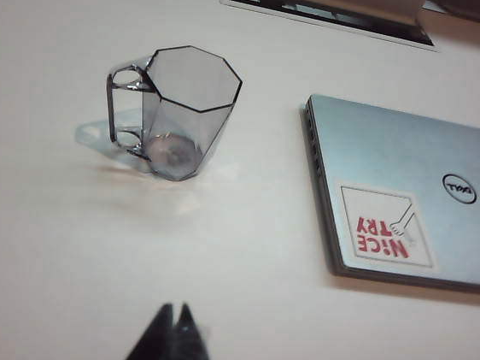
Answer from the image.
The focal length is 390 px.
Which direction, left or right, aligns the end effector with the white sticker?
right
Are the jaws nearer the cup or the thin silver-grey laptop?
the cup
14 centimetres forward along the gripper axis — would that still leave it short of the white sticker? Answer yes or no.
yes
